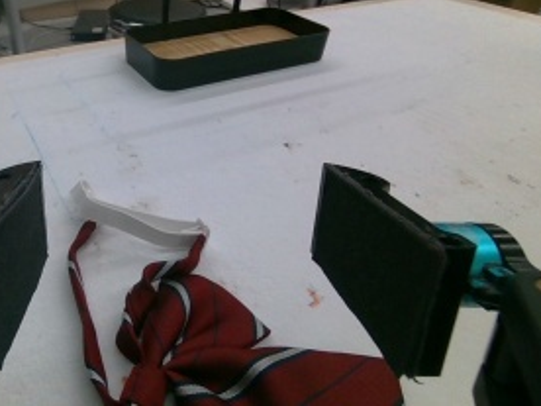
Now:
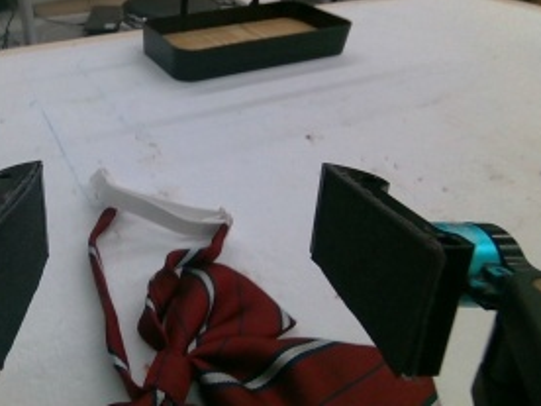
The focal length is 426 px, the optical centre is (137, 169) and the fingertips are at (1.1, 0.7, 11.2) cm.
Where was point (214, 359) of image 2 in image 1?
[189, 371]
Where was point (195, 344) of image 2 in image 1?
[170, 356]
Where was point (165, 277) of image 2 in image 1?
[142, 290]
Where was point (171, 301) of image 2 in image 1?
[148, 313]
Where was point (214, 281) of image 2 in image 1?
[190, 293]
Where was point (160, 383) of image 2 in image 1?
[135, 397]
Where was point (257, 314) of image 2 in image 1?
[232, 325]
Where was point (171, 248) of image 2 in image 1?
[149, 260]
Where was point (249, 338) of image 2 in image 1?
[224, 348]
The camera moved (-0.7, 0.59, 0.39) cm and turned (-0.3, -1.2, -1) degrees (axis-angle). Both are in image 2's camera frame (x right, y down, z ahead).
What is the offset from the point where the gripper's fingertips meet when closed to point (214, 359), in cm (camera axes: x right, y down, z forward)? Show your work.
Same point in image 1: (189, 371)
Lens distortion: small
Without the rotation = (189, 371) rotated by (0.3, 1.2, 1) degrees = (194, 370)
Shift in x = 194 − 214 = -20 px
Pixels from centre = 194 − 137 = 57 px
Depth = (focal length × move right − pixels from centre × move ahead) ÷ shift = (426 × (-0.7) − 57 × 0.39) ÷ (-20) = (-298.2 − 22.23) ÷ (-20) = -320.43 ÷ (-20) = 16.0 cm
Right of the camera = (x − centre x) × depth ÷ focal length = (214 − 137) × 16.0 ÷ 426 = 2.9 cm
Down from the camera = (y − centre y) × depth ÷ focal length = (359 − 169) × 16.0 ÷ 426 = 7.1 cm
From the fingertips = (right, down, depth) − fingertips = (2.9, 7.1, 16.0) − (1.1, 0.7, 11.2) = (1.8, 6.4, 4.8) cm
Between the fingers? no
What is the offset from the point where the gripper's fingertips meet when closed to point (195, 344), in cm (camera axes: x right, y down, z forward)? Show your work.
Same point in image 1: (170, 356)
Lens distortion: small
Without the rotation = (170, 356) rotated by (0.3, 1.2, 1) degrees = (176, 354)
Shift in x = 176 − 195 = -19 px
Pixels from centre = 176 − 137 = 39 px
Depth = (focal length × move right − pixels from centre × move ahead) ÷ shift = (426 × (-0.7) − 39 × 0.39) ÷ (-19) = (-298.2 − 15.21) ÷ (-19) = -313.41 ÷ (-19) = 16.5 cm
Right of the camera = (x − centre x) × depth ÷ focal length = (195 − 137) × 16.5 ÷ 426 = 2.2 cm
Down from the camera = (y − centre y) × depth ÷ focal length = (344 − 169) × 16.5 ÷ 426 = 6.8 cm
From the fingertips = (right, down, depth) − fingertips = (2.2, 6.8, 16.5) − (1.1, 0.7, 11.2) = (1.1, 6.1, 5.3) cm
Between the fingers? no
